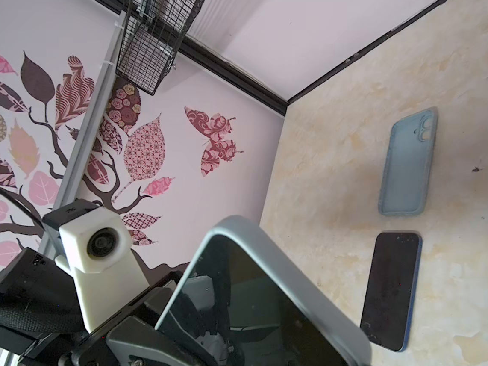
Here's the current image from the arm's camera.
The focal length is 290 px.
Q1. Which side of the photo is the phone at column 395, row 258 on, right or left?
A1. right

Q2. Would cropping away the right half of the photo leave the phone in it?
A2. no

